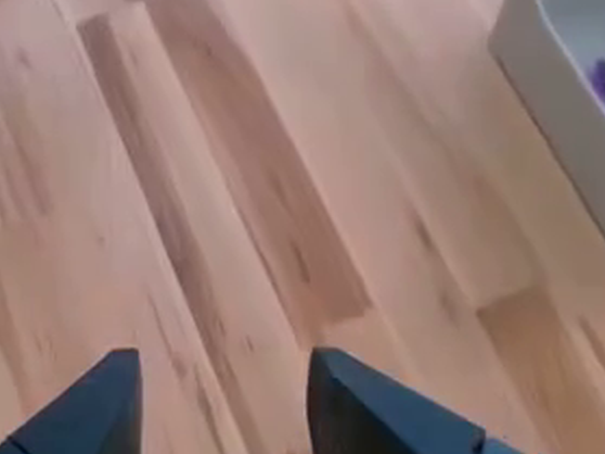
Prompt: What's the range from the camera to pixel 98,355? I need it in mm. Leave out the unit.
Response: 345

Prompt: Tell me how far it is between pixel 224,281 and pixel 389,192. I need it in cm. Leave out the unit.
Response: 10.2

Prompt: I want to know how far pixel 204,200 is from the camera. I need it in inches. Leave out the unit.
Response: 15.0

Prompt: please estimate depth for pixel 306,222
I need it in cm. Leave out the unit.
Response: 38.3

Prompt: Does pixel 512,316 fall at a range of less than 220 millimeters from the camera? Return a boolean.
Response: false

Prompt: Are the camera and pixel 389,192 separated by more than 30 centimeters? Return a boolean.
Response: true

